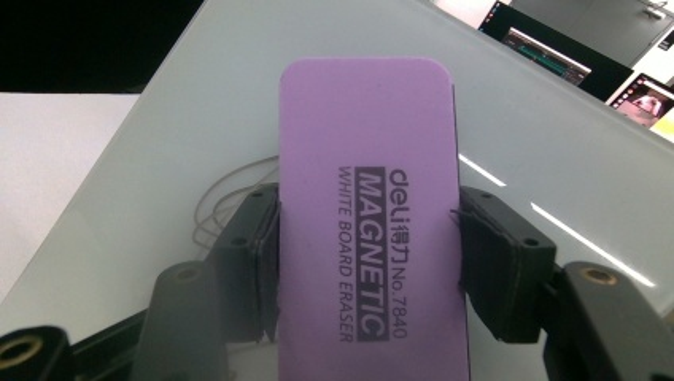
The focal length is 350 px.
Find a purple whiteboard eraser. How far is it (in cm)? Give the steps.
Position in the image: (372, 302)
Edges: (282, 219), (450, 219)
Apparent span = 450 - 282 = 168 px
Real span ≈ 4.2 cm
Depth = focal length × real span / apparent span = 350 × 4.2 / 168 = 8.8 cm
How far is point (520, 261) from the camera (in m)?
0.067
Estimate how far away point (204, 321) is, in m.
0.055
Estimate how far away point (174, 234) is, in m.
0.164
